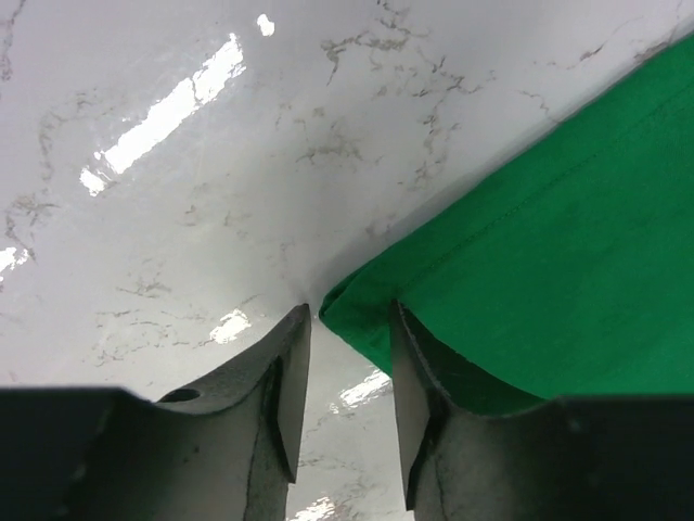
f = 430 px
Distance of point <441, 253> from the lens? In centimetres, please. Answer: 14.5 centimetres
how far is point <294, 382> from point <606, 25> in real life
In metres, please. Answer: 0.134 metres
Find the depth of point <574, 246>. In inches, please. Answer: 5.9 inches
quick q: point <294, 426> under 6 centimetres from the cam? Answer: No
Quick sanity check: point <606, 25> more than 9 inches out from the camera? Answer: No
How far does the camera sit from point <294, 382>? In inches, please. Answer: 3.8 inches
